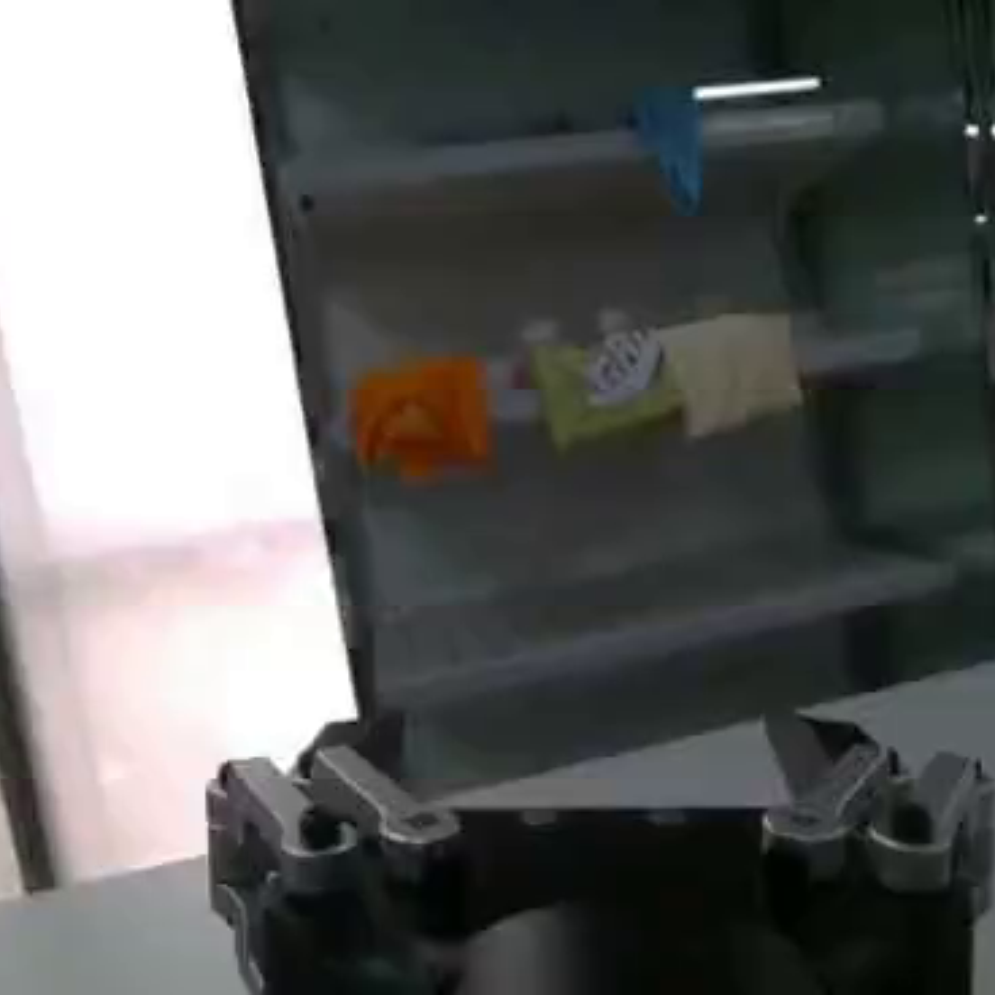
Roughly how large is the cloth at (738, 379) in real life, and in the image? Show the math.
Actual size ≈ 15.6 cm
Opposite edges: (719, 317), (751, 420)
Apparent size = √((751 - 719)² + (420 - 317)²) = 108 px
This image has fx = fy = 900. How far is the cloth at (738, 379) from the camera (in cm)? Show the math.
Depth = focal length × actual size / apparent size = 900 × 15.6 / 108 = 130.0 cm
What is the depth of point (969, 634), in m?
1.738
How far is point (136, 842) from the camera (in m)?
1.749
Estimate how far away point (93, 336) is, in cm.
166.0
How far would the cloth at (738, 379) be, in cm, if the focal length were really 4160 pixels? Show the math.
Depth = focal length × actual size / apparent size = 4160 × 15.6 / 108 = 600.9 cm
